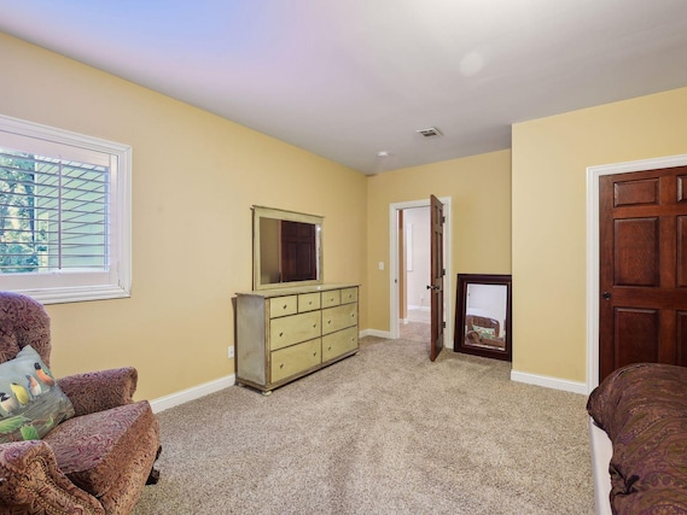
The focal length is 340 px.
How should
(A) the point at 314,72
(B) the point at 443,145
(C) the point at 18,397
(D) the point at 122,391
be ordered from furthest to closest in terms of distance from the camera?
(B) the point at 443,145 → (A) the point at 314,72 → (D) the point at 122,391 → (C) the point at 18,397

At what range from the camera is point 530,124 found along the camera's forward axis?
10.6 feet

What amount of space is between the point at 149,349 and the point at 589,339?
145 inches

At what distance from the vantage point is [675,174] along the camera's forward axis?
8.92 ft

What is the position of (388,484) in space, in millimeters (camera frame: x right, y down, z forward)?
(234, 1200, 1798)

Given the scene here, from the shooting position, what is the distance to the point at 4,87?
6.31 ft

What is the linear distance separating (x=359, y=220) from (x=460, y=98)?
8.20 ft

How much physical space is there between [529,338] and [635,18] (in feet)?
8.26

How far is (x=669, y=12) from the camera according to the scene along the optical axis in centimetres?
184

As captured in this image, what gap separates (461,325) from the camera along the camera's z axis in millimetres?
4420

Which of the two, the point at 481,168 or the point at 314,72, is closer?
the point at 314,72

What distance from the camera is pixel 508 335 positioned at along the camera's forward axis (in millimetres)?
4092

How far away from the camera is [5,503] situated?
2.88 feet

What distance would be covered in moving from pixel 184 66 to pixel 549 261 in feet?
11.2

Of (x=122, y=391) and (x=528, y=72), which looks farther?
(x=528, y=72)

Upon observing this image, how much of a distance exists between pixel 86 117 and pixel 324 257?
9.00 ft

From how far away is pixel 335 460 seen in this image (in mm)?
2004

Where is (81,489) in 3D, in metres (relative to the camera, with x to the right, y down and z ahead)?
(-0.87, 0.77, 1.10)

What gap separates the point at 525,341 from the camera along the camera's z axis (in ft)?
10.9

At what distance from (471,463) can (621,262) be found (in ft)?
7.19

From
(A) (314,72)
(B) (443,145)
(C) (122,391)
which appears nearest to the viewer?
(C) (122,391)

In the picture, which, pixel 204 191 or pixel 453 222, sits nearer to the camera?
pixel 204 191

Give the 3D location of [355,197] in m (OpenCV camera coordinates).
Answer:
(0.17, -0.89, 4.98)
